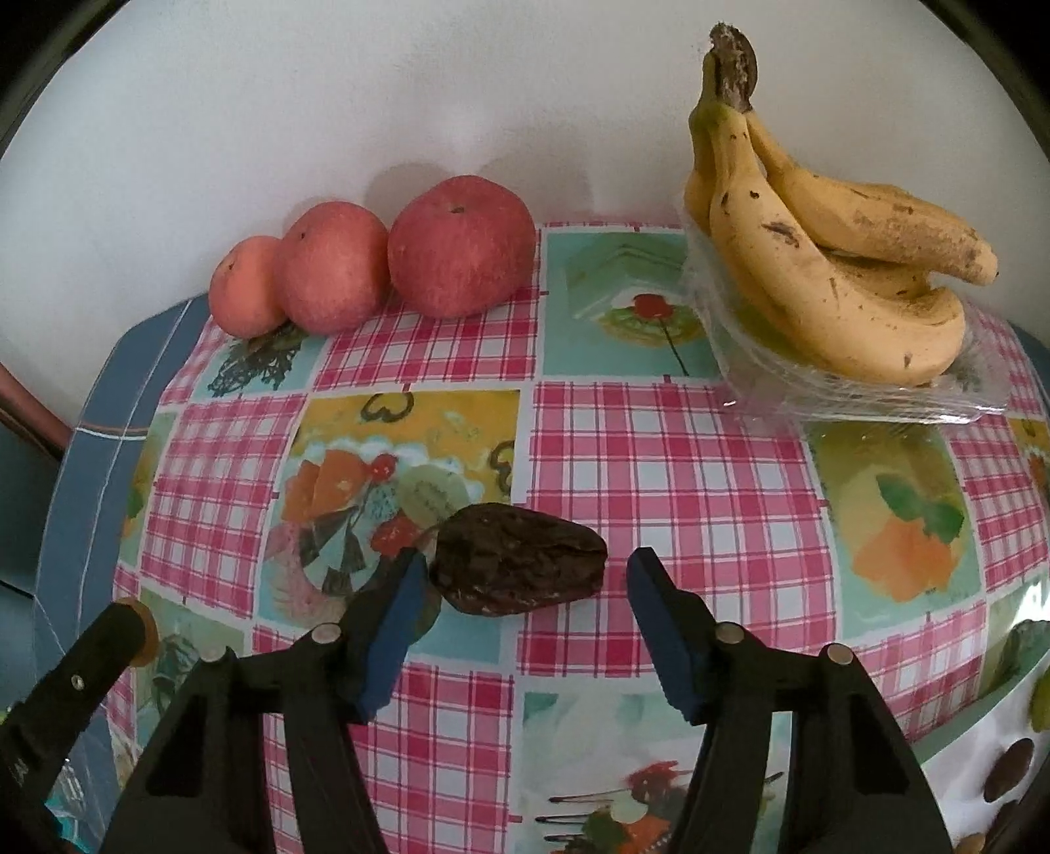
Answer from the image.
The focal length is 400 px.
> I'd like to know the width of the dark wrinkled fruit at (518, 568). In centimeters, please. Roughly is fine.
3 centimeters
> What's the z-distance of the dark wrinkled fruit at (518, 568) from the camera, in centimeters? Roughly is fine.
12 centimeters
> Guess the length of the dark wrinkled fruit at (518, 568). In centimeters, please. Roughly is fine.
5 centimeters
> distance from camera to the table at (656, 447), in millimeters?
158 millimeters
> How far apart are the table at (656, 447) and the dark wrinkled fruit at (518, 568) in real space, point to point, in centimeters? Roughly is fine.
8 centimeters
